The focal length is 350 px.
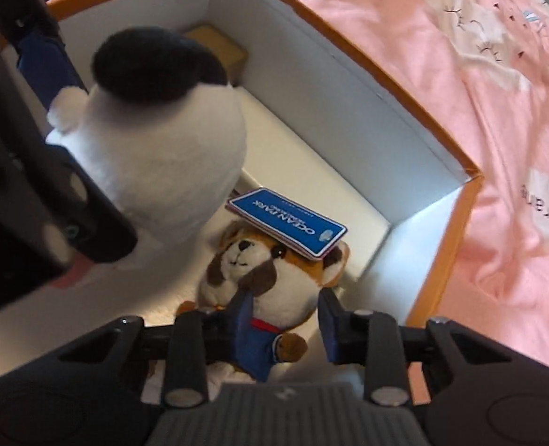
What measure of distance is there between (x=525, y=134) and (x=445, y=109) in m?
0.163

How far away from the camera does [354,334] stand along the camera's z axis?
96mm

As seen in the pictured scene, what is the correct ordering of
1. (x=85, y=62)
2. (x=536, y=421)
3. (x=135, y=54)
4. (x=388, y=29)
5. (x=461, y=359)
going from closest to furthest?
1. (x=536, y=421)
2. (x=461, y=359)
3. (x=135, y=54)
4. (x=85, y=62)
5. (x=388, y=29)

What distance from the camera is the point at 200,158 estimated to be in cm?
11.3

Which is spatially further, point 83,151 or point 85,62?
point 85,62

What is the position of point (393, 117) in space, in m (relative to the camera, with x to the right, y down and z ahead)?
(0.071, -0.063, 0.195)

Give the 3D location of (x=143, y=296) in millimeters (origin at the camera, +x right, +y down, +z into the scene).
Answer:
(-78, 44, 197)

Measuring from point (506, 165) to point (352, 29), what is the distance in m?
0.231

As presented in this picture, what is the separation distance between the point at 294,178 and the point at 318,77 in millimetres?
71

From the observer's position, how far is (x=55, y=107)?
0.342 ft

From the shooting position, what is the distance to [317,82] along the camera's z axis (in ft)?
0.698

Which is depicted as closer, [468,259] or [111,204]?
[111,204]

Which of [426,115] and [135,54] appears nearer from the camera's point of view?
[135,54]

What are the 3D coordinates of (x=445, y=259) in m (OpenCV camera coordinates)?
(0.076, 0.017, 0.144)

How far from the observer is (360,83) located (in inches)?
7.63

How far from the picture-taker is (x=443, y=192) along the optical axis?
0.203 m

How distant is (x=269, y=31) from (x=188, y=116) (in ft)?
0.451

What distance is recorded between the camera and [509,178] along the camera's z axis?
0.332m

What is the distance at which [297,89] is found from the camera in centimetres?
22.6

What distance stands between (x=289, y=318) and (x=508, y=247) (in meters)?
0.252

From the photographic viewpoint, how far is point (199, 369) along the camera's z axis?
0.225 ft

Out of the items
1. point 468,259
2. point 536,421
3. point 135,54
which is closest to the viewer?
point 536,421

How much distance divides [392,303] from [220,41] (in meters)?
0.203
